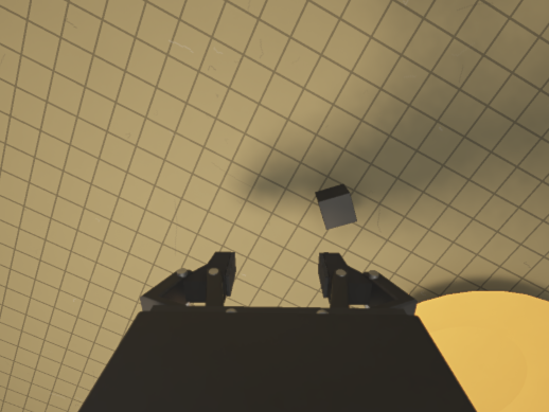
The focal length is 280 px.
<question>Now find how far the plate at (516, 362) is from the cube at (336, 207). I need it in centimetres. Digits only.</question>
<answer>24.5</answer>
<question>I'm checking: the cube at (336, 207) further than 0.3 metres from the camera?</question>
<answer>no</answer>
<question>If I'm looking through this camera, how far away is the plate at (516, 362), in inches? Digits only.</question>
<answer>10.7</answer>
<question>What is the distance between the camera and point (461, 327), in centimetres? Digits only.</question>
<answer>26.1</answer>
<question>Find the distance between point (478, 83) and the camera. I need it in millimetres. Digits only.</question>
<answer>192</answer>
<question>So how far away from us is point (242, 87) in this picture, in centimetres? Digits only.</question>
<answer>19.8</answer>
